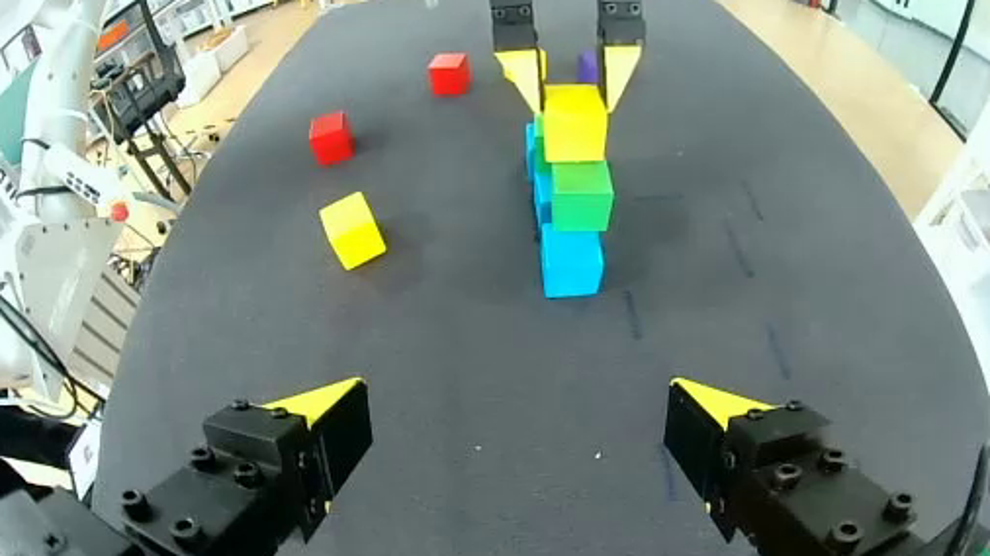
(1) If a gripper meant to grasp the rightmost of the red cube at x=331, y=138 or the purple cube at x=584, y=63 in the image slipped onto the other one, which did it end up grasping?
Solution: the red cube
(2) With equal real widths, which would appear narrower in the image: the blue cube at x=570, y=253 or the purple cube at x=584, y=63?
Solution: the purple cube
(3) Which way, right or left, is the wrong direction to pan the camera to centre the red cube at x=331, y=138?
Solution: right
